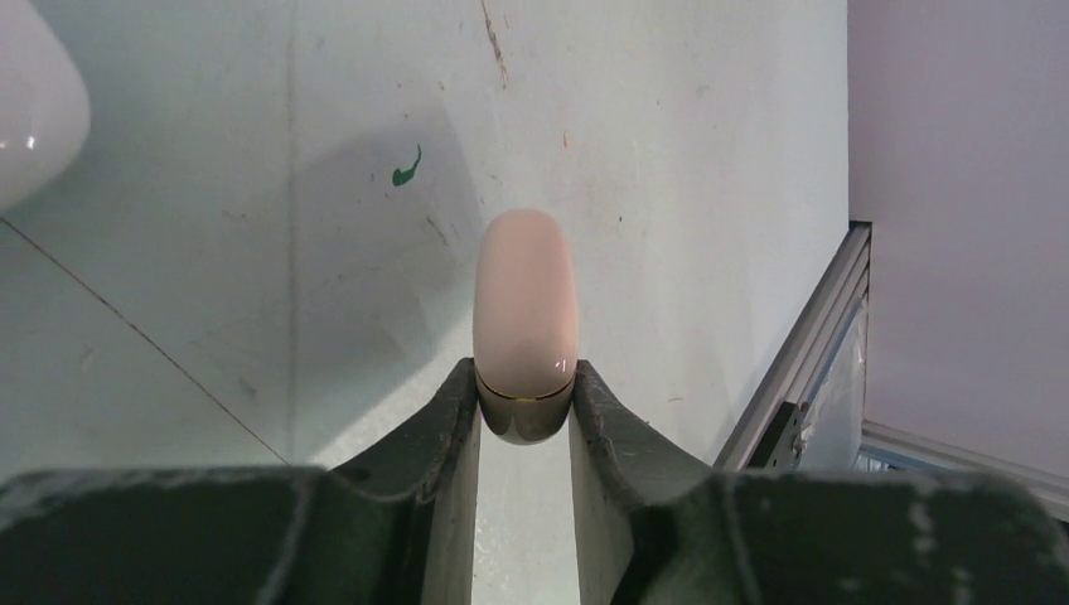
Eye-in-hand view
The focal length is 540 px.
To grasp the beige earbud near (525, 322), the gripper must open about 23mm.
